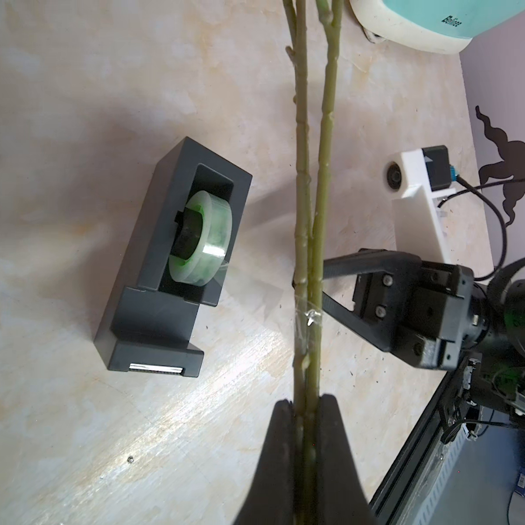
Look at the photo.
[request] If the camera were pointing due south, would the crumpled tape scrap @ (307, 318) be west or east of the tape dispenser @ (166, 268)?
[reply] West.
[request] Which side of the photo is the tape dispenser @ (166, 268) on, right or left?
[reply] Left.
[request] To make 'the crumpled tape scrap @ (307, 318) is ___ the camera than the tape dispenser @ (166, 268)' true, which would you put in the blank, closer to or farther from?
[reply] Closer to.
